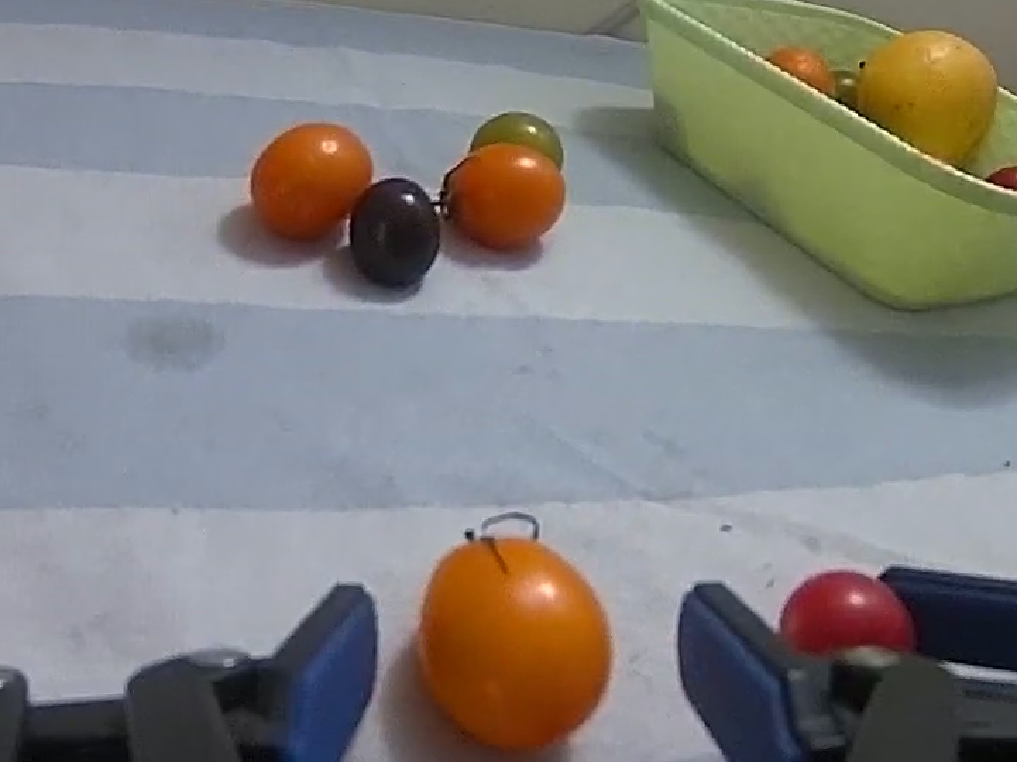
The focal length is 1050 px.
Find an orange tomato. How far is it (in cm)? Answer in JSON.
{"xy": [516, 645], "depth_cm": 14.3}
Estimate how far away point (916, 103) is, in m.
0.388
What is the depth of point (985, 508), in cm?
25.5
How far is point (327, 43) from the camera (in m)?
0.387
